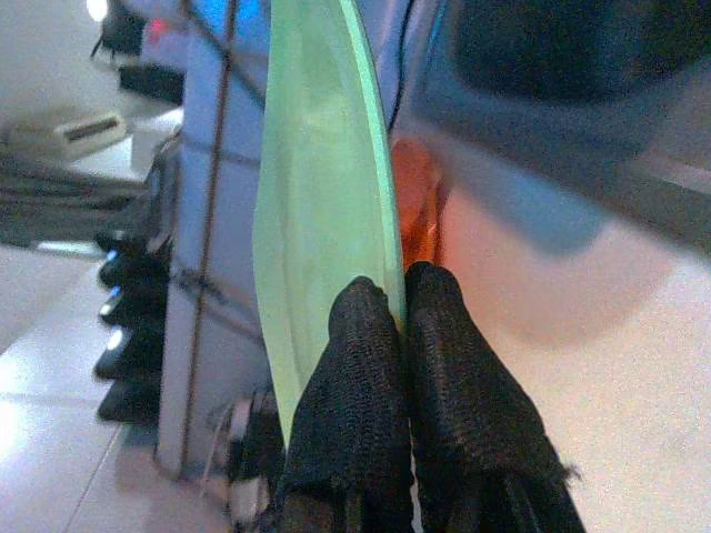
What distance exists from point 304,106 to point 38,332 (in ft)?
3.481

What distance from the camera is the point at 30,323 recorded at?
987 mm

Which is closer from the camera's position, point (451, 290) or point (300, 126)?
point (451, 290)

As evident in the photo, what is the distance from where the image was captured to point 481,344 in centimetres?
7.1

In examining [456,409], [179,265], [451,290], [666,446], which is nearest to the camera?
[456,409]

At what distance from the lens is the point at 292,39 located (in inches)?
6.34

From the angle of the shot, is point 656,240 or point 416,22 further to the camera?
point 416,22

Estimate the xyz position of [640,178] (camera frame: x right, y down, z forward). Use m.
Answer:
(0.098, -0.033, 0.154)

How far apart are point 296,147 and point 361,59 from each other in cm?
11.0

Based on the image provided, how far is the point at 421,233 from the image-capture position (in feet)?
1.125

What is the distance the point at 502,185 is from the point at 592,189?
7.7 centimetres

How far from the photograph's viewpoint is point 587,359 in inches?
6.66

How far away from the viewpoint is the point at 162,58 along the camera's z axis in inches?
18.99

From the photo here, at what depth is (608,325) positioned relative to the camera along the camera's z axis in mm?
162

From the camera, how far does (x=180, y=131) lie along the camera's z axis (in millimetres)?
488

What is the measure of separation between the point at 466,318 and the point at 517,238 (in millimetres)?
166

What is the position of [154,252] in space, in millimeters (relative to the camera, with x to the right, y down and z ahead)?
(-241, -22, 523)

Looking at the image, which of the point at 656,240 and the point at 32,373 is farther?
the point at 32,373

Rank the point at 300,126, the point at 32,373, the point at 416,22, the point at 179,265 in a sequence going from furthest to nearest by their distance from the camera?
the point at 32,373
the point at 179,265
the point at 416,22
the point at 300,126

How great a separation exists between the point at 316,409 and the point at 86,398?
37.27 inches

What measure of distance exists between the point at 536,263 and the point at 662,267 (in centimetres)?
6.8

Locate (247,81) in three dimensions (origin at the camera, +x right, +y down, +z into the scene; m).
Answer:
(-0.118, -0.199, 0.465)

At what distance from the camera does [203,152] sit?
497mm
